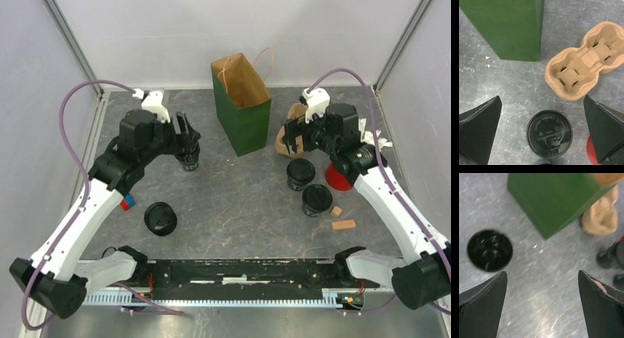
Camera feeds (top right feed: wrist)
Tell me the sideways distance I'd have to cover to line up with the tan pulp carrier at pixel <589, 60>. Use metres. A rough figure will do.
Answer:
0.10 to the right
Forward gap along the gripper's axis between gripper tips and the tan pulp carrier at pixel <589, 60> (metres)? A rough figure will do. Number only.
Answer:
0.17
